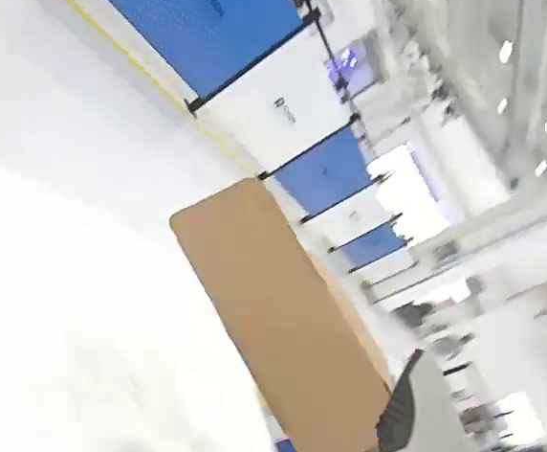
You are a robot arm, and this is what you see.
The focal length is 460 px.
Of pixel x=61, y=402 and pixel x=288, y=19, which is a longer way from the camera?
Ranking pixel x=61, y=402 and pixel x=288, y=19 by depth, the farther comes out as pixel x=288, y=19.

How far away from the viewer does pixel x=158, y=70 sit?
In camera coordinates, pixel x=158, y=70 has a depth of 3.61 m.

What's the distance to pixel x=13, y=213 from the camera position?
In this image, the depth of pixel x=13, y=213 is roughly 0.41 m.

Is the gap between the camera and pixel x=489, y=51 smaller than 9 m? Answer yes or no.
yes

Say which is nearer to the lens: pixel x=416, y=230 or pixel x=256, y=8.
From the camera's viewpoint, the closer of pixel x=416, y=230 and pixel x=256, y=8 is pixel x=256, y=8.

